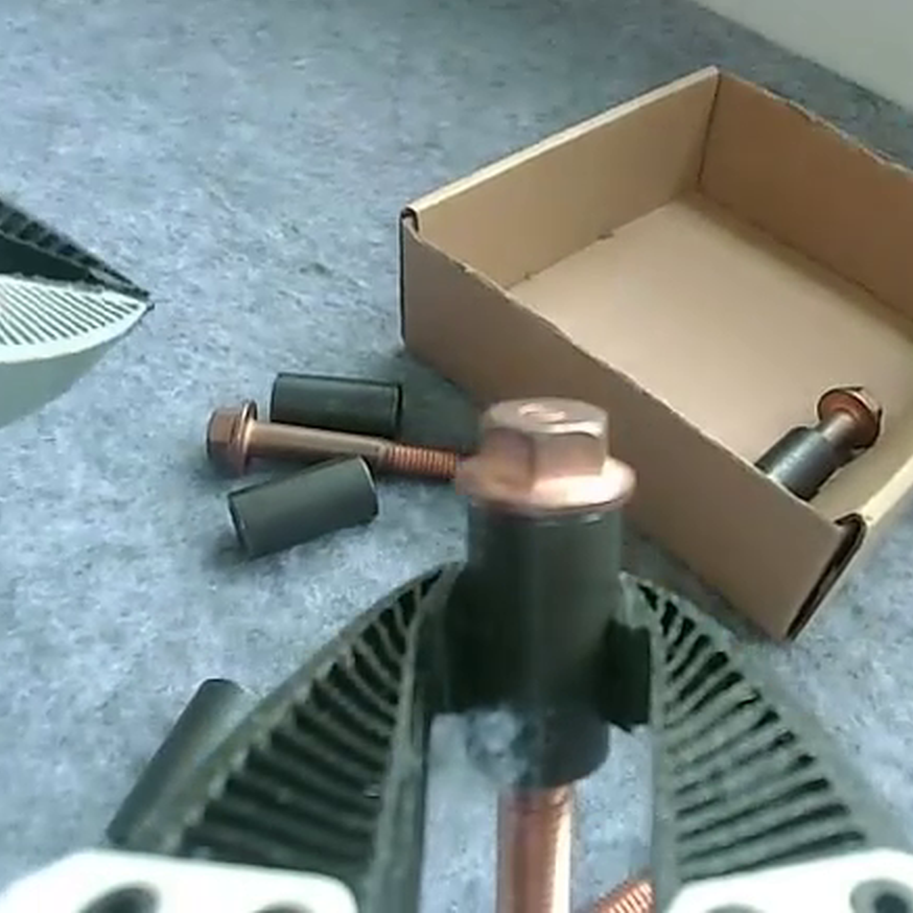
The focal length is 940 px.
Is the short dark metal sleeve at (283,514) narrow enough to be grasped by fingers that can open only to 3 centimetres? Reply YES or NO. YES
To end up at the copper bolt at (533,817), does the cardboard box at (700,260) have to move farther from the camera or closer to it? closer
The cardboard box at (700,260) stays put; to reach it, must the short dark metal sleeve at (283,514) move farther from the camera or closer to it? farther
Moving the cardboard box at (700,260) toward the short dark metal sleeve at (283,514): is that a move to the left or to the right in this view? left
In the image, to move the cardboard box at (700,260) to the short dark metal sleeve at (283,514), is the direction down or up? down
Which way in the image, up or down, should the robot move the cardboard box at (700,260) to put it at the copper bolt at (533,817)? down
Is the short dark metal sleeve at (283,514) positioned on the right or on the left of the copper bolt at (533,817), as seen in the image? left
